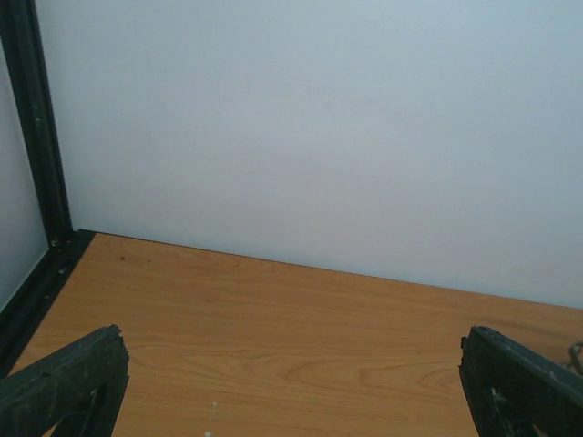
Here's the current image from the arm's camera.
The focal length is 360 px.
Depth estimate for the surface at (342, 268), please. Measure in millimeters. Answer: 653 millimeters
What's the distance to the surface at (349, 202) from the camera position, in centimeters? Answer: 56.5 centimeters
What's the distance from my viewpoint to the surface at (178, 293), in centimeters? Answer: 52.0 centimeters
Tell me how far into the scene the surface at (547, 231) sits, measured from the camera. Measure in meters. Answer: 0.613 meters
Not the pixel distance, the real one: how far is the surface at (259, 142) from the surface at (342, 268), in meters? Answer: 0.285 meters
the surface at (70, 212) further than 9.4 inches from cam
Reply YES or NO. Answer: YES
